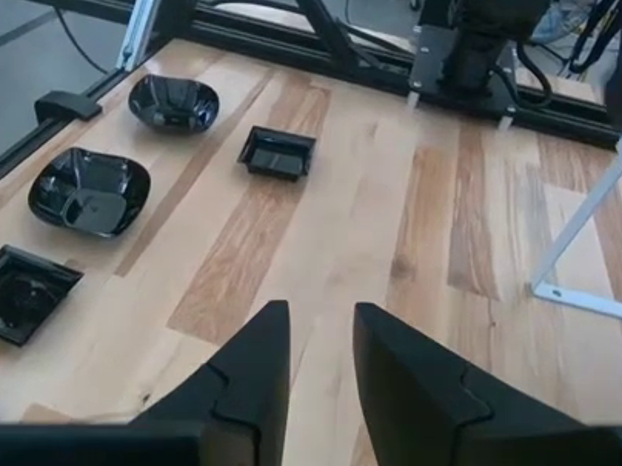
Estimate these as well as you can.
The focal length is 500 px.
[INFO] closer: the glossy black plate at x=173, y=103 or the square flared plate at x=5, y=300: square flared plate
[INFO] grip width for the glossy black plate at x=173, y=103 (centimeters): 8.4
